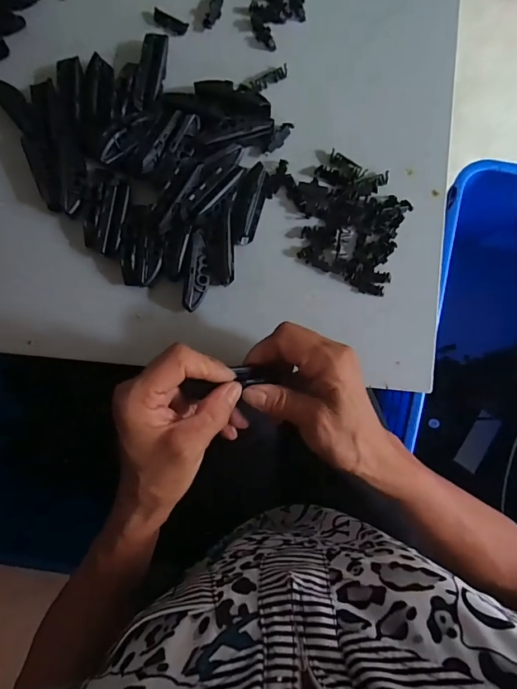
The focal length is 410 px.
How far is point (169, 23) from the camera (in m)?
0.381
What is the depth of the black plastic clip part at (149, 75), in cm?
37.6
